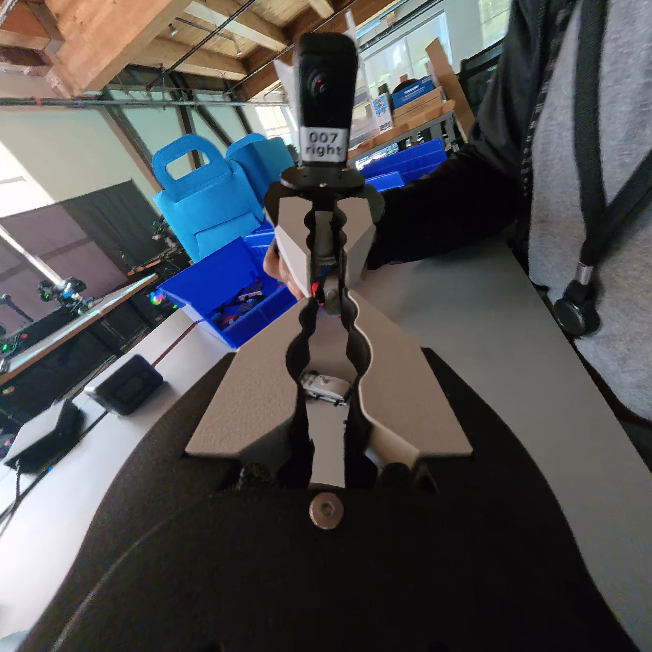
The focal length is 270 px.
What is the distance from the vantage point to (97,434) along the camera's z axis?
1.260 feet

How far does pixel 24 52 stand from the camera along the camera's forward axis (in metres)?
3.248

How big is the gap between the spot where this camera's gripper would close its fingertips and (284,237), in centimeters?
5.7

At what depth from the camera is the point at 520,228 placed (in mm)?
298

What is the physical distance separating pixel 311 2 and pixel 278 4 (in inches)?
25.69

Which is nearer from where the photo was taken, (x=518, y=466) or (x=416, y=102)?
(x=518, y=466)

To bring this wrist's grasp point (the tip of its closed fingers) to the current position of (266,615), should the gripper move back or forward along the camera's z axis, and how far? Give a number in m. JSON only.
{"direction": "back", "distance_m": 0.113}

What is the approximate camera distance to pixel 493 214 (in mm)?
333

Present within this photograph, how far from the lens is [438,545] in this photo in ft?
0.151

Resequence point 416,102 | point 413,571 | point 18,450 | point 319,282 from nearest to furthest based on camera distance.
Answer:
point 413,571
point 319,282
point 18,450
point 416,102

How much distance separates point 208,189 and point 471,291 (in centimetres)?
62.2

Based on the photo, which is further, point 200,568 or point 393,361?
point 393,361

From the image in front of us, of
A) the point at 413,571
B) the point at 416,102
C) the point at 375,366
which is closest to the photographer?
the point at 413,571

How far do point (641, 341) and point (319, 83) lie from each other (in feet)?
0.850

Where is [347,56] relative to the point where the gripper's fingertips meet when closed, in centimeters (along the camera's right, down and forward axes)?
(1.4, -16.3, 3.0)

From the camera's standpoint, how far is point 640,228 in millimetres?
145

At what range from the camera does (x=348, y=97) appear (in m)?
0.203

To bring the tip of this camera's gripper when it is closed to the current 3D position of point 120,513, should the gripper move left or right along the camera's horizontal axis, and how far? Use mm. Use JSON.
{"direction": "left", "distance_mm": 41}

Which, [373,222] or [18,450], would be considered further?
[18,450]

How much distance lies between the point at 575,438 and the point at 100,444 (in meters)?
0.497

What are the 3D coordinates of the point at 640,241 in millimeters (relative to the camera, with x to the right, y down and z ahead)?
(168, -45, 146)

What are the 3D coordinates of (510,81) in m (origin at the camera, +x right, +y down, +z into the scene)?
(0.178, -0.235, 0.264)

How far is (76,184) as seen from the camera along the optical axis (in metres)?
3.591

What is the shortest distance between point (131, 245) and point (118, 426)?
454.9cm

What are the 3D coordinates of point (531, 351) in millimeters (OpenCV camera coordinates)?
(165, 20, 220)

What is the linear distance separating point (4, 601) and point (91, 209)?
186.27 inches

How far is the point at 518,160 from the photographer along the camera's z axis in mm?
288
